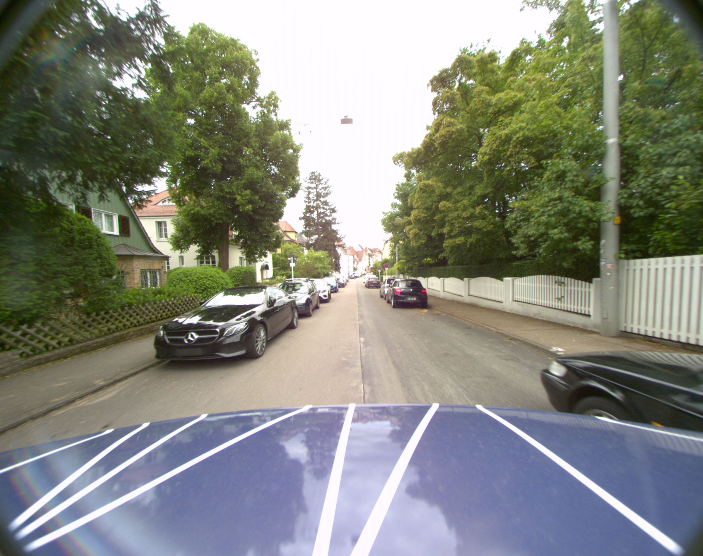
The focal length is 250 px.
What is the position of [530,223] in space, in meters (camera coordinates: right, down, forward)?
(5.15, -1.67, 7.16)

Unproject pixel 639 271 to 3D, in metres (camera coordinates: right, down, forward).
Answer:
(5.72, -0.18, 4.92)

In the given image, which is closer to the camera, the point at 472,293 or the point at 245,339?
the point at 245,339

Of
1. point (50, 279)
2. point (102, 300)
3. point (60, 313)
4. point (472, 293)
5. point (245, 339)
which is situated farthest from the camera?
point (472, 293)

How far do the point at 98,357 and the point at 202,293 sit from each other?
5.29 metres

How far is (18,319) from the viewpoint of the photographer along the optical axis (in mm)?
4346

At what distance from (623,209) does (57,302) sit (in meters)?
11.7

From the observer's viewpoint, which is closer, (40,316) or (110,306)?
(40,316)

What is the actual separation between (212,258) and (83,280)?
20.2 meters

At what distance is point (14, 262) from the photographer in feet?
14.5

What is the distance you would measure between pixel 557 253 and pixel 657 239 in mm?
1628

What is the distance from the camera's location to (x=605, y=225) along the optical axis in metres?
4.82

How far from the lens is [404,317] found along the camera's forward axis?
10.0m

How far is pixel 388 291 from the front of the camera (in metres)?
14.6

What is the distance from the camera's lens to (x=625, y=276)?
5.17 meters

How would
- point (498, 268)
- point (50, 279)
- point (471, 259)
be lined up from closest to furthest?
point (50, 279)
point (498, 268)
point (471, 259)

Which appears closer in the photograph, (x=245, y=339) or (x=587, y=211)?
(x=245, y=339)

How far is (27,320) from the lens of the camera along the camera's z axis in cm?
442

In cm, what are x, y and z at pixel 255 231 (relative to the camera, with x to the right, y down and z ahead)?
(-746, -374, 1899)

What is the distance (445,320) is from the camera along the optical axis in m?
9.32

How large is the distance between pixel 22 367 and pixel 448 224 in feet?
40.6

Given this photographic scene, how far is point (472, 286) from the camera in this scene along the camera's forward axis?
1225 cm

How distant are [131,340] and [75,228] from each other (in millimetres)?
4740
